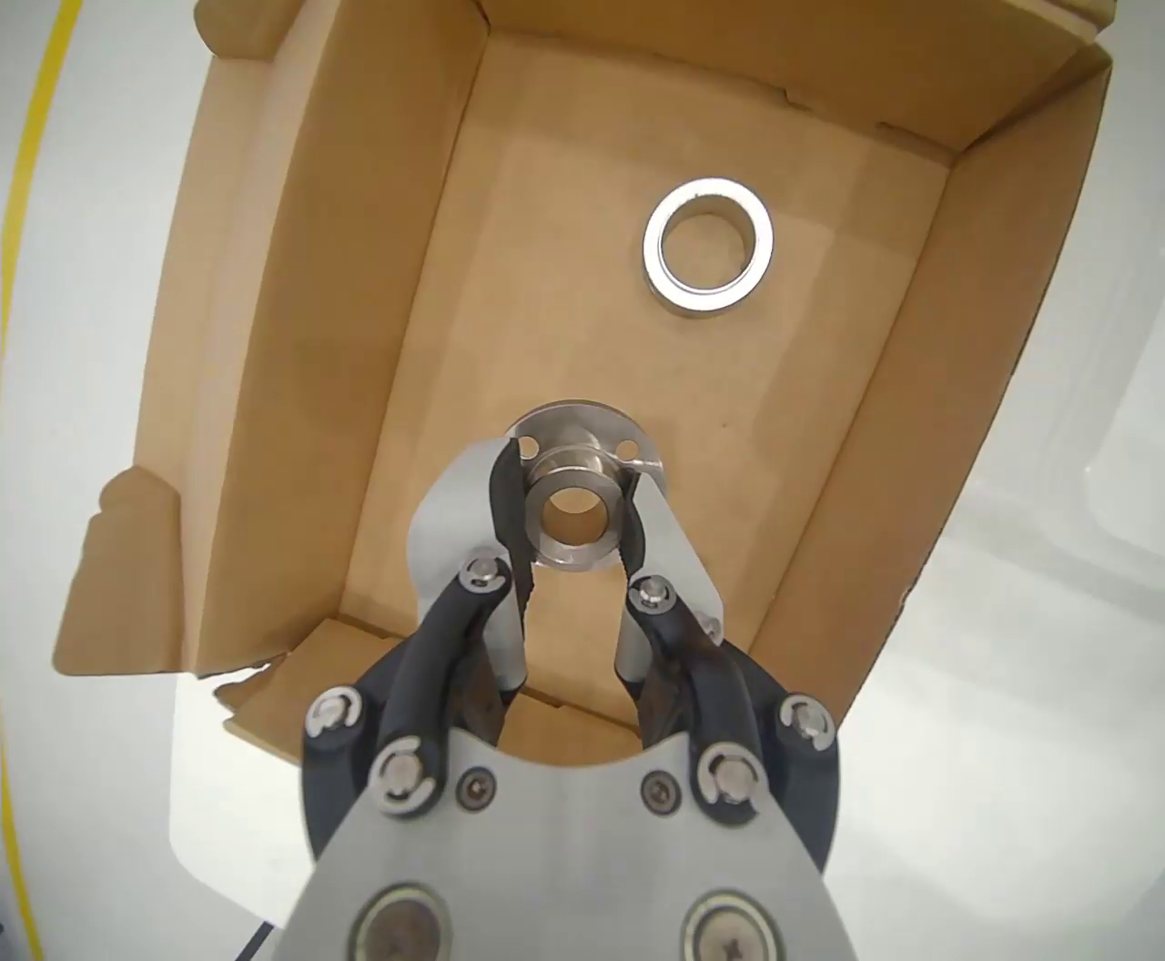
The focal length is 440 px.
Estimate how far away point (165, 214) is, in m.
0.334
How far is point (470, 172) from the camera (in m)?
0.187
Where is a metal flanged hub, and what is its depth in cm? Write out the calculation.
Pixel: (584, 451)
Endpoints: (575, 400), (607, 563)
Size in the image = sqrt((607 - 575)^2 + (563 - 400)^2) = 166 px
Real size: about 5.0 cm
Distance = focal length * real size / size in the image = 440 * 5.0 / 166 = 13.3 cm
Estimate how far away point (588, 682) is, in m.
0.215
